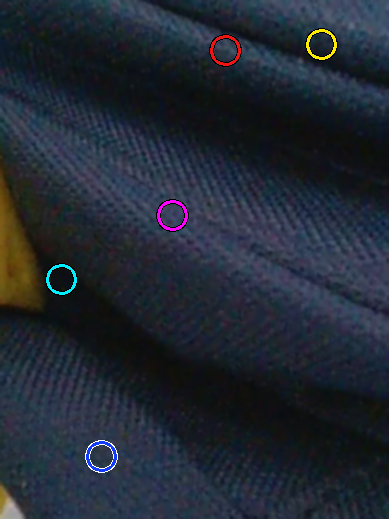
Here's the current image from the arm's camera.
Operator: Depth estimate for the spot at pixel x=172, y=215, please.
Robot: 6.2 cm
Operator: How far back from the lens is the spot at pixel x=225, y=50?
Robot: 6.8 cm
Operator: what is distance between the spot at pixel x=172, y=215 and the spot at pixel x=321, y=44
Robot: 2.5 cm
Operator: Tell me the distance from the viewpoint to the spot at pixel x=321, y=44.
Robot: 6.7 cm
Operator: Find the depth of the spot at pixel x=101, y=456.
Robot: 5.9 cm
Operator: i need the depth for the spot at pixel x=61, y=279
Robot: 7.7 cm
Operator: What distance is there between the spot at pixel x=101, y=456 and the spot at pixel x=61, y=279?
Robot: 2.6 cm
